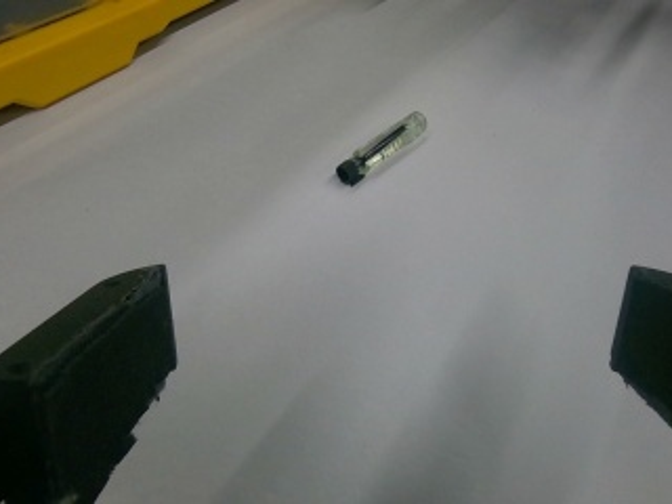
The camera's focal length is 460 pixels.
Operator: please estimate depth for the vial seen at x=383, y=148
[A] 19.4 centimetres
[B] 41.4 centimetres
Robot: A
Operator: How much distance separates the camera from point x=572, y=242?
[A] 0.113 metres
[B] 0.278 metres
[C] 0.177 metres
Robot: C
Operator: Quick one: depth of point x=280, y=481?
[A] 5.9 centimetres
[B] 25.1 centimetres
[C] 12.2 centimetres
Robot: C
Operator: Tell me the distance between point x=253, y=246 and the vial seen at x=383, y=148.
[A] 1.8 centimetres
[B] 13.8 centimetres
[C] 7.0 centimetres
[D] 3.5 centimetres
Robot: C
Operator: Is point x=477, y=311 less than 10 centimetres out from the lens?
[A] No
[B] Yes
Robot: A
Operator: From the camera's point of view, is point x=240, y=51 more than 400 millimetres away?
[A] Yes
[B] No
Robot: B
